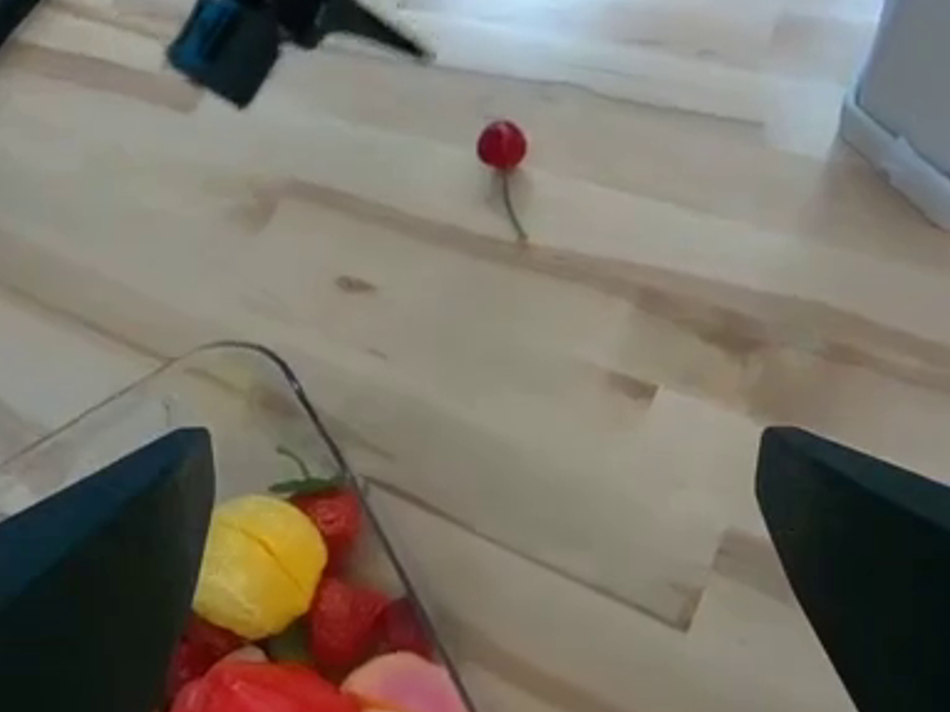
> Which gripper-frame move puts the fingers right at the produce at 264,564, in cm? Digits only. Use signs: + is right and up and forward.
(-6.9, -12.0, 13.5)
> How much more must the gripper move forward for its fingers to be level with the red fruit at 346,611, in cm? Digits only.
14.7
> Sideways adjustment for the red fruit at 346,611, in cm? Digits only. Use signs: + is right.
-4.3
